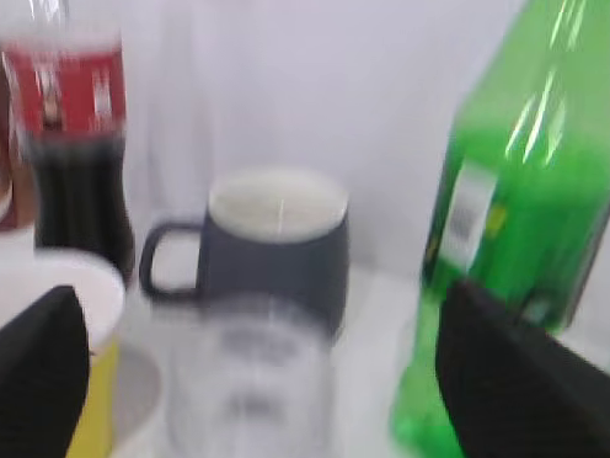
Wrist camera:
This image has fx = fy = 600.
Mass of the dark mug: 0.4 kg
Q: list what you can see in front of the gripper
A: There's a dark mug with a pale inside, a bottle of dark liquid with a red label, a green bottle-like item, a yellow and white container, and some blurry clear or whitish objects.
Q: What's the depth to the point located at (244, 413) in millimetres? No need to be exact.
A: 317
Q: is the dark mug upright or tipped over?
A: The dark mug is standing upright.
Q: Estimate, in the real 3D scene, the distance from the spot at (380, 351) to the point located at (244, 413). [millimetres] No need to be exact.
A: 111
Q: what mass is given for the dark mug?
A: 0.4 kg
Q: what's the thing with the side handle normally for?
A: holding drinks like coffee or tea
